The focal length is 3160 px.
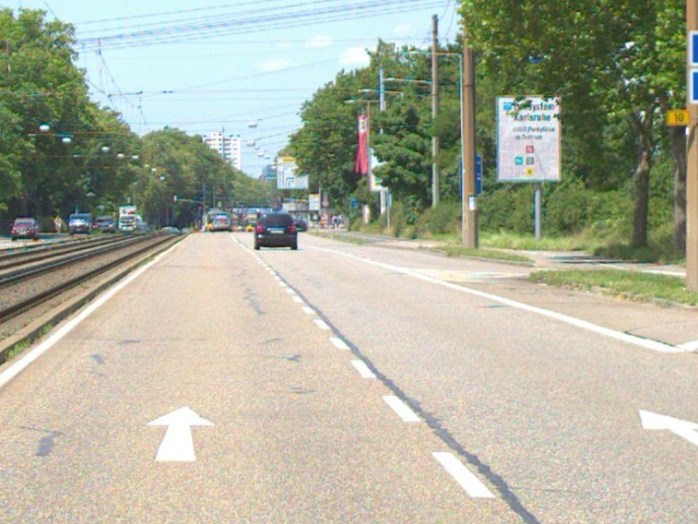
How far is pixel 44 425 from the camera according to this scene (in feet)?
70.6

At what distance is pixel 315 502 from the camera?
16.2 metres

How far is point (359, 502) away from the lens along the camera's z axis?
16.3 metres

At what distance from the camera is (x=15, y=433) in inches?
818

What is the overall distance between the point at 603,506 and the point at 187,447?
13.7 feet

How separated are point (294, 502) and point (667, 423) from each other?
21.4 feet

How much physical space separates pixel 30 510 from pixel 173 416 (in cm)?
701

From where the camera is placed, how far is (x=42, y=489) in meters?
16.9

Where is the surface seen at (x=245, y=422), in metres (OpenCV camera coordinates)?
(-0.72, 1.11, 22.03)

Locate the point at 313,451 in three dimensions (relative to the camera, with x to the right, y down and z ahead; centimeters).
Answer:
(-22, 116, 1943)

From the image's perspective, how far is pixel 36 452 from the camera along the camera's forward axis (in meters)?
19.1

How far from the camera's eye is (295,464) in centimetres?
1865

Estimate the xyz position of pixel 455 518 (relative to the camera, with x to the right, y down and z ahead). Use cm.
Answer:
(52, 125, 1551)

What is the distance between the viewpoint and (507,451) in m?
20.0

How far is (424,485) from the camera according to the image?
1732 cm
